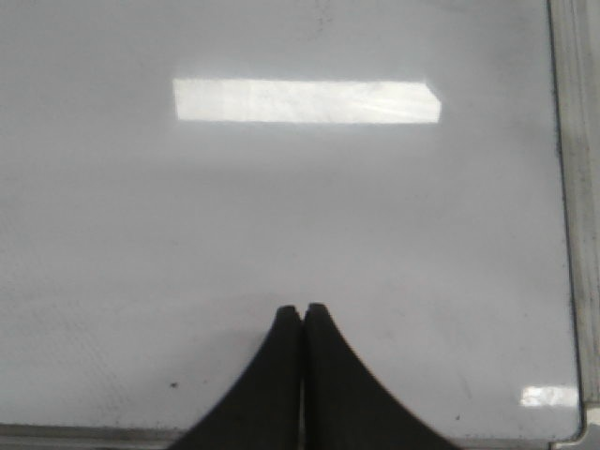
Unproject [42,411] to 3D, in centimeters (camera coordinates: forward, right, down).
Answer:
(13.2, -7.5, 5.6)

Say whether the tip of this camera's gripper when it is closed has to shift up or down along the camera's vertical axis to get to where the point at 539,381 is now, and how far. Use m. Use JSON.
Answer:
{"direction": "down", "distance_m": 0.019}

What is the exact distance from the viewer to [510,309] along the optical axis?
0.481 ft

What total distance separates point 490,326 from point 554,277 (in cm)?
2.7

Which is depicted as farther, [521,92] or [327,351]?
[521,92]

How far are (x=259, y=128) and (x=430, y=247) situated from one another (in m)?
0.069

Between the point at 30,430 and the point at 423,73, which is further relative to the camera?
the point at 423,73

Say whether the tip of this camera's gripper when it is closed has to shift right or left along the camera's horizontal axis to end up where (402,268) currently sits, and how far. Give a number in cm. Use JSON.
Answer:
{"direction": "right", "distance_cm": 3.1}

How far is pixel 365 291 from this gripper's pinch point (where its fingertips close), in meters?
0.035

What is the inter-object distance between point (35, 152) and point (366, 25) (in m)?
0.118

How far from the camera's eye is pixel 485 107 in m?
0.158

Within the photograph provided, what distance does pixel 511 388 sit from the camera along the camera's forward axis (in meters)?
0.142

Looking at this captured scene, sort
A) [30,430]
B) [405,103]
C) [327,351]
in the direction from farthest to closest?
1. [405,103]
2. [30,430]
3. [327,351]

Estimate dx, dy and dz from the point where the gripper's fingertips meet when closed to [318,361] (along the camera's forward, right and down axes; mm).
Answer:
(-31, 2, -5)

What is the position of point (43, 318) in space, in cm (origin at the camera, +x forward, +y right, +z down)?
(14.1, -7.9, 3.1)

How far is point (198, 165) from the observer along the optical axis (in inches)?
5.92

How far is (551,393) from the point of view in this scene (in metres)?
0.142

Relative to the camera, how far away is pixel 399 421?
0.067 meters

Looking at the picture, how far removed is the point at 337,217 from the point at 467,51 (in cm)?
7.5

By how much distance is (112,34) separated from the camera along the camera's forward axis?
15.6 centimetres

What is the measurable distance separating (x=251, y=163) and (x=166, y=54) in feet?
0.156

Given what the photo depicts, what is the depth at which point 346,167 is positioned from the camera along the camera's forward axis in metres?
0.153

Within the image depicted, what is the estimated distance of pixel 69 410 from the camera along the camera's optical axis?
0.436 feet

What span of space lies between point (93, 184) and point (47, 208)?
1.6 cm

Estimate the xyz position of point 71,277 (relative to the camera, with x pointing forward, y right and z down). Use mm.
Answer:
(143, -72, 19)

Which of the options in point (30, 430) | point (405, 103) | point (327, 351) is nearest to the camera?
point (327, 351)

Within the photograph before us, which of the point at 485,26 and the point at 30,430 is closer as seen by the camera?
the point at 30,430
